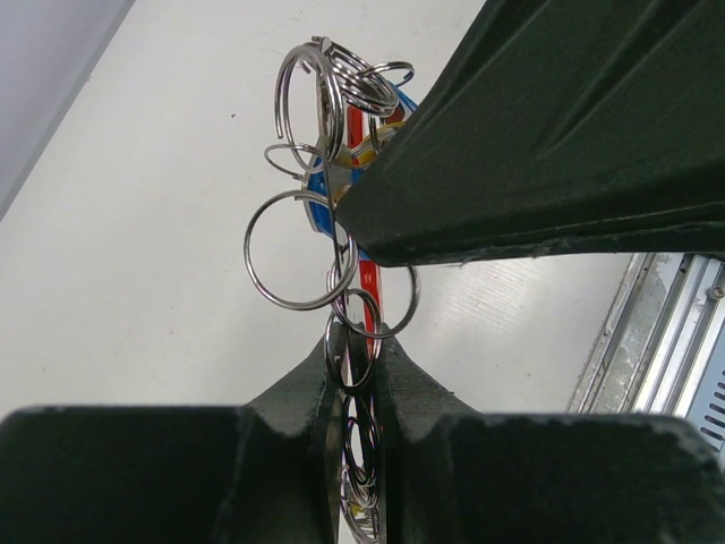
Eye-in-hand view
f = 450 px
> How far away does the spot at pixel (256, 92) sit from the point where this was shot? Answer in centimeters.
53.8 cm from the camera.
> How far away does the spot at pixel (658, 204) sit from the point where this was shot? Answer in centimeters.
6.2 cm from the camera.
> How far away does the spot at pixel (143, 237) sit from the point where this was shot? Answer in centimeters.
52.4 cm from the camera.
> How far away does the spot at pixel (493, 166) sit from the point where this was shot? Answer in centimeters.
7.1 cm from the camera.
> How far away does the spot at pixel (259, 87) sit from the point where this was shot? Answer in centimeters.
53.9 cm from the camera.
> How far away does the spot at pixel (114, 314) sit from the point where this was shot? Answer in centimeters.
50.9 cm from the camera.
